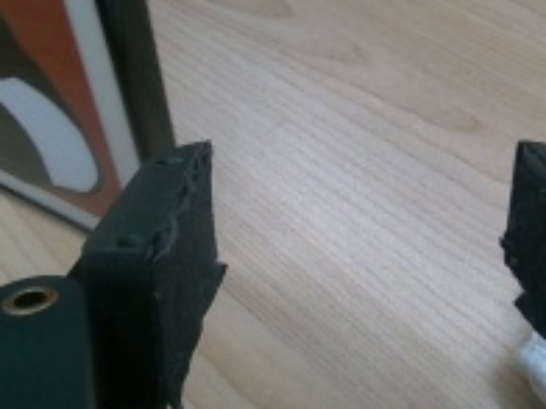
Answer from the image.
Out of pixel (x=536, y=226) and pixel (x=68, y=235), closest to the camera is pixel (x=536, y=226).
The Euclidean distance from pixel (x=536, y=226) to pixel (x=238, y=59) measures sixteen centimetres.
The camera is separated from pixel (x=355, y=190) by twenty centimetres.
